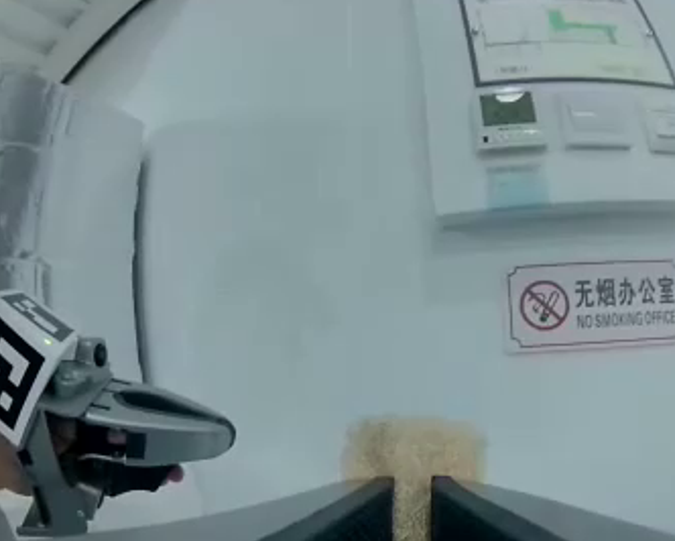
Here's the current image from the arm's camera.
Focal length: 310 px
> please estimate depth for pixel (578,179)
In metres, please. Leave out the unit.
0.291
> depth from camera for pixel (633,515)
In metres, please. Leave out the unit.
0.203
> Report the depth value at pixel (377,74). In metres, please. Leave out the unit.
0.479
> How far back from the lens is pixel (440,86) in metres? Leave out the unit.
0.390
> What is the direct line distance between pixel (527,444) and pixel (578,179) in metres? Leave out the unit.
0.344
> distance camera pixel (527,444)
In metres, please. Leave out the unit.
0.302
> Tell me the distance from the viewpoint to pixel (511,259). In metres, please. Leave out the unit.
0.356
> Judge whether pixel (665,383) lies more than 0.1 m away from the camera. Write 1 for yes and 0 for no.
1
